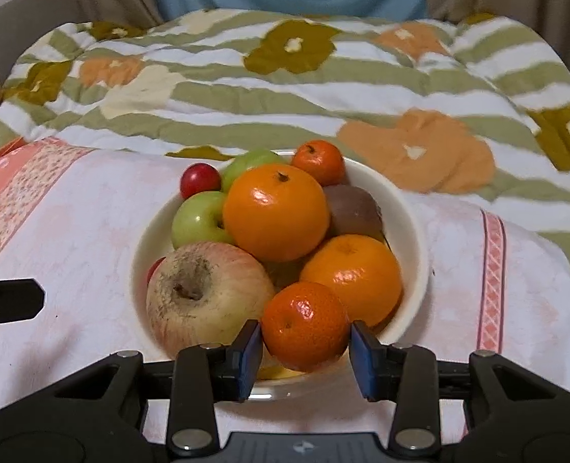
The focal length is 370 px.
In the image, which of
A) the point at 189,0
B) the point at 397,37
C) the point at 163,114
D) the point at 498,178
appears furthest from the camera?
the point at 189,0

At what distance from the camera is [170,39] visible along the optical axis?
1.152 metres

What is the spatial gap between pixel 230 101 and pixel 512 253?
0.689m

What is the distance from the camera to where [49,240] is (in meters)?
0.327

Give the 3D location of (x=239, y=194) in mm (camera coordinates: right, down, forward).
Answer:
(-26, -21, 217)

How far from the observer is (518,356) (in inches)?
7.70

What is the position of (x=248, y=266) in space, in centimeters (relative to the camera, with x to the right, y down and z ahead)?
(-1.9, 1.8, 19.4)

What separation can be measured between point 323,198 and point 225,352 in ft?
0.418

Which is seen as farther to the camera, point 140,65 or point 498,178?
point 140,65

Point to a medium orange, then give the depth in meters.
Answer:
(352, 277), 0.200 meters

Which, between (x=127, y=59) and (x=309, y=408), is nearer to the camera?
(x=309, y=408)

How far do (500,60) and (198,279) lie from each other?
940 millimetres

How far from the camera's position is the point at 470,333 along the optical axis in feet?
0.706

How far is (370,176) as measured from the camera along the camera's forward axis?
27.4 centimetres

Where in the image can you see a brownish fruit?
(354, 211)

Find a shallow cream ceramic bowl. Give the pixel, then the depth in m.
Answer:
(413, 252), 0.230 m

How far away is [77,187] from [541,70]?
96.1cm

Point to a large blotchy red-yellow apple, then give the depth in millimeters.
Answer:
(206, 300), 182 millimeters

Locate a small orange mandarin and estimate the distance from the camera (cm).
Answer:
(306, 325), 12.9 cm

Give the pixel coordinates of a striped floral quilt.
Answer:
(347,73)

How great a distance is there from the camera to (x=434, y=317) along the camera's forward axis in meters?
0.227

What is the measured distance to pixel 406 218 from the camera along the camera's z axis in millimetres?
245

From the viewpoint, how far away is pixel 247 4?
1.361 meters
